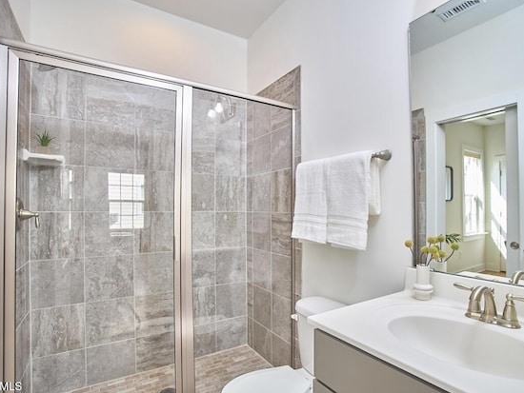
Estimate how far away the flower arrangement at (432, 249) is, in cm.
112.9
